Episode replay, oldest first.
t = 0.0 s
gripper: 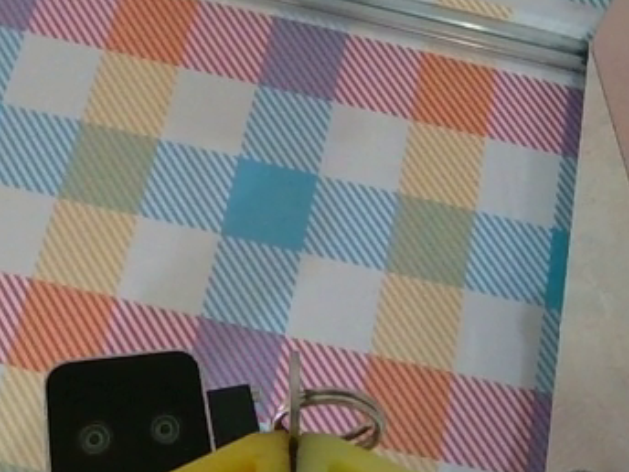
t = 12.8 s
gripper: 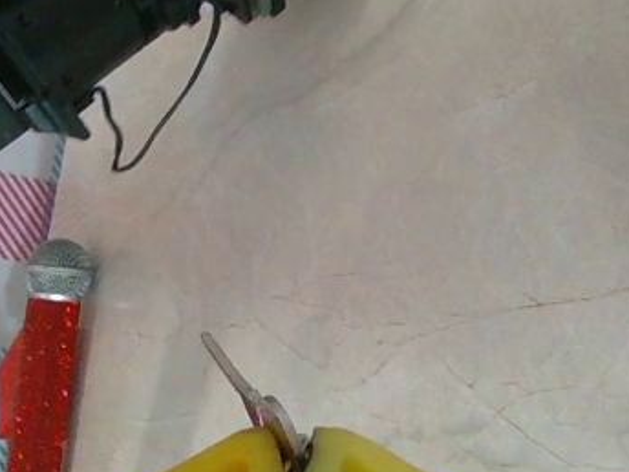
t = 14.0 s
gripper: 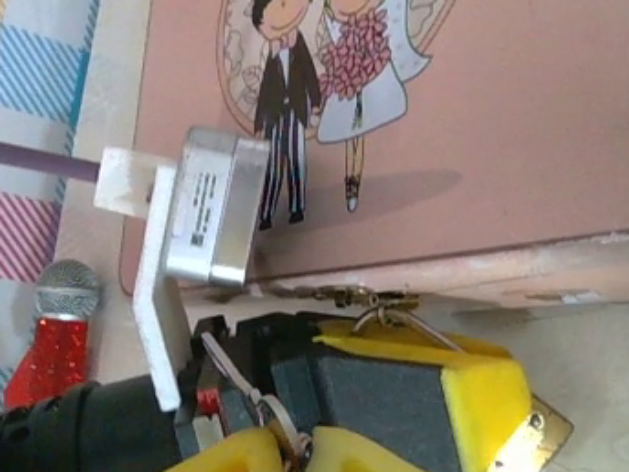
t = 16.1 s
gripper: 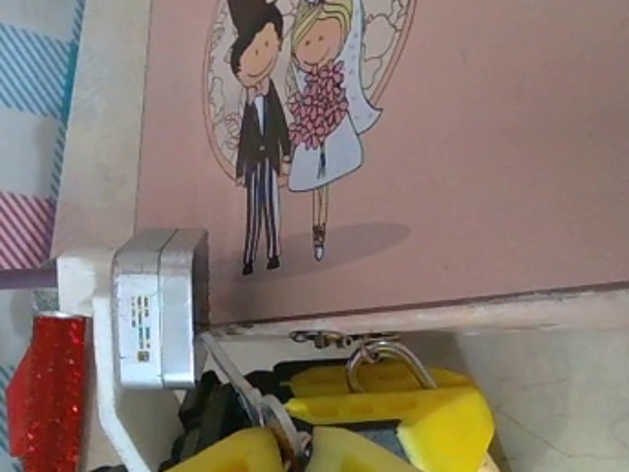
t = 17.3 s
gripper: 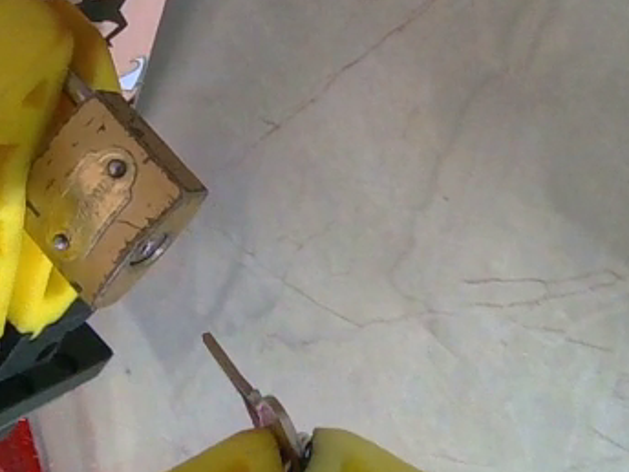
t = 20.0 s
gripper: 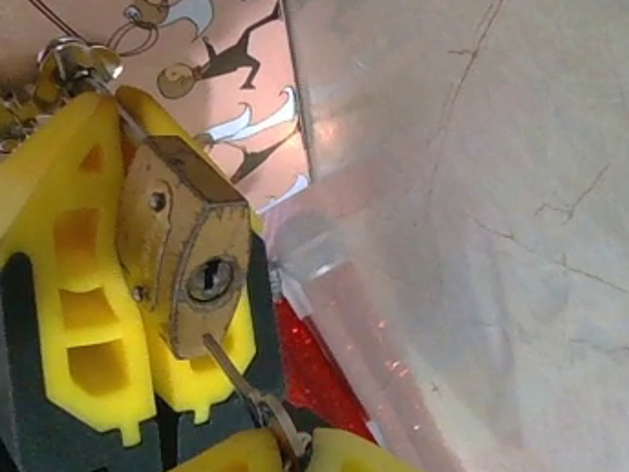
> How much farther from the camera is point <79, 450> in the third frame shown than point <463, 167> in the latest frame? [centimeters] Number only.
6.1
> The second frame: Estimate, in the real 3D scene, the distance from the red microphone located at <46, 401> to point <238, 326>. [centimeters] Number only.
22.6
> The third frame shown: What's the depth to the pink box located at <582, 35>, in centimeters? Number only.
16.0
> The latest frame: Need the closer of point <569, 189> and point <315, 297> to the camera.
point <569, 189>
